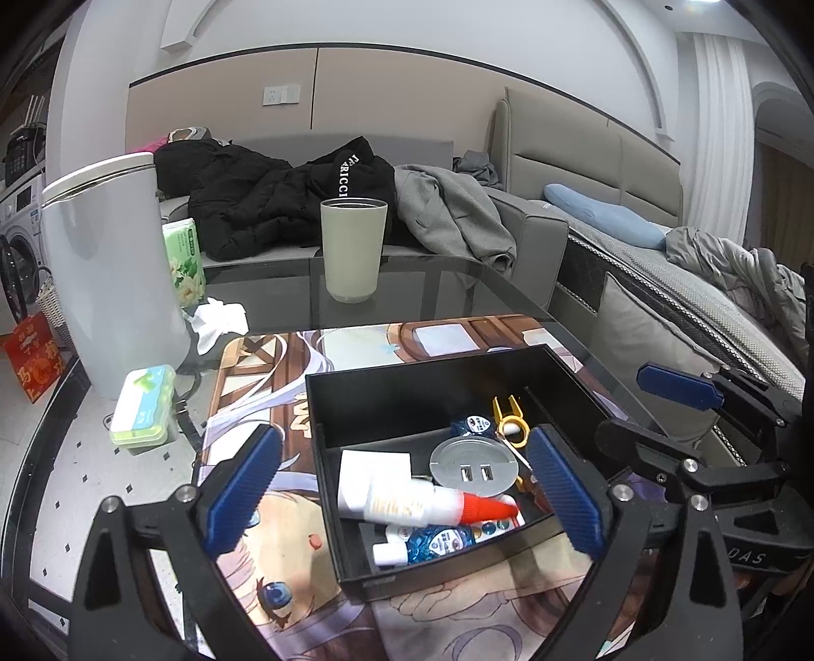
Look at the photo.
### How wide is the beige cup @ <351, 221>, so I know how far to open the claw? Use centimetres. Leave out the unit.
7.5

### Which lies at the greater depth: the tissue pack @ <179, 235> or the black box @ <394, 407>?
tissue pack

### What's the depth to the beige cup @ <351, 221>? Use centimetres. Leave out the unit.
34.4

